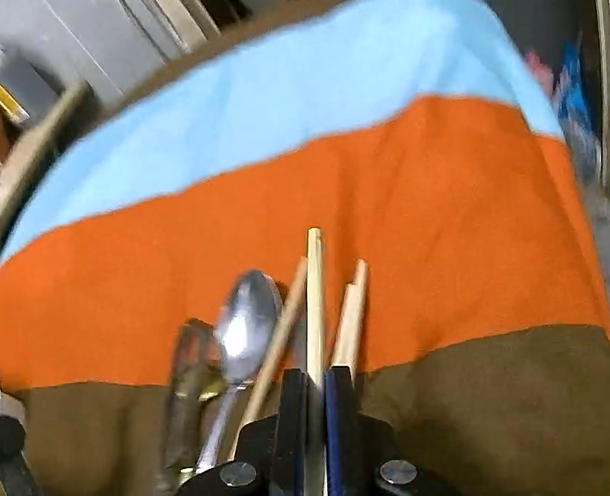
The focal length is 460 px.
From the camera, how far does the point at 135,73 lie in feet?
2.458

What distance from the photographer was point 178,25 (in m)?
0.681

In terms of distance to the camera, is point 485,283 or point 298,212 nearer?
point 485,283

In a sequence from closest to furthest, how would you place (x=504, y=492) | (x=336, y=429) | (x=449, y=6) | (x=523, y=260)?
(x=336, y=429) → (x=504, y=492) → (x=523, y=260) → (x=449, y=6)

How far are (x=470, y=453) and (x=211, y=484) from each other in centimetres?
11.0

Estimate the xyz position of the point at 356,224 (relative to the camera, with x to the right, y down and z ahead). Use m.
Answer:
(0.026, -0.012, 0.238)

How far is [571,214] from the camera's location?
0.661ft

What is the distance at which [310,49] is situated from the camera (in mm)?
340

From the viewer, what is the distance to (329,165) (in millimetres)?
268

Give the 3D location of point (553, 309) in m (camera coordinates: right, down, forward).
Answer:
(0.102, 0.024, 0.168)

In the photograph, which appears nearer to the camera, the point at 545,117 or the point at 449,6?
the point at 545,117

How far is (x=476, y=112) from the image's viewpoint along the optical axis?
243 mm

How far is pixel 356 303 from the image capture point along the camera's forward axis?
0.208m

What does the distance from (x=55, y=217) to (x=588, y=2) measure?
3.128 feet

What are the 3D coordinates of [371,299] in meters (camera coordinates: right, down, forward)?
(0.031, 0.023, 0.210)

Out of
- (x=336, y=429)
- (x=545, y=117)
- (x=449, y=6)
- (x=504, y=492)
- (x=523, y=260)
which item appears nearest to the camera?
(x=336, y=429)

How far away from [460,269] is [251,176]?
6.03 inches

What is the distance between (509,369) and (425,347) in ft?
0.121

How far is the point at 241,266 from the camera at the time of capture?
0.256 m

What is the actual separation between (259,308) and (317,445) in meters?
0.117

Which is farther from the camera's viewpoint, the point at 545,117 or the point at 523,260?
the point at 545,117

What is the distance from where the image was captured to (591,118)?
0.899 meters

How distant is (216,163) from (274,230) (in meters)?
0.092
